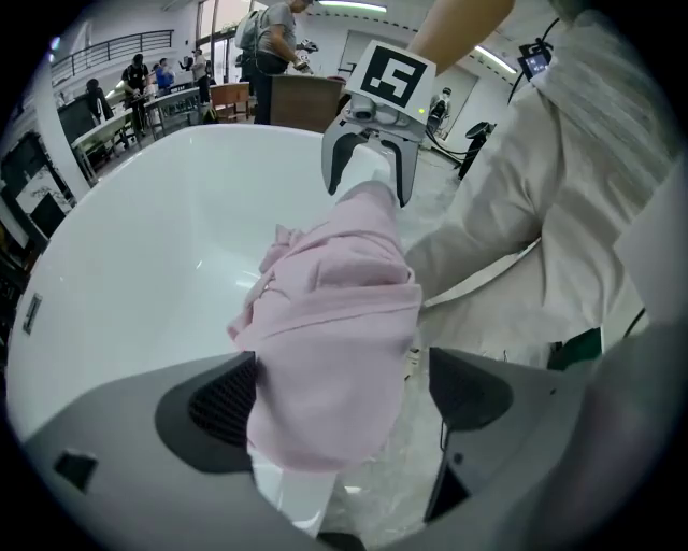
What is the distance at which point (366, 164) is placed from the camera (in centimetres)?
35.9

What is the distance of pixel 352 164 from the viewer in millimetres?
366

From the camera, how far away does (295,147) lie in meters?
0.362

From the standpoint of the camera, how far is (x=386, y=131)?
0.549 ft

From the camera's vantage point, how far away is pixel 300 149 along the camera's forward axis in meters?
0.362

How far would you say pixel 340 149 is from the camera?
0.219 m

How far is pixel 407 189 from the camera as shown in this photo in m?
0.217

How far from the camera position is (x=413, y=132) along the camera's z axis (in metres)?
0.156
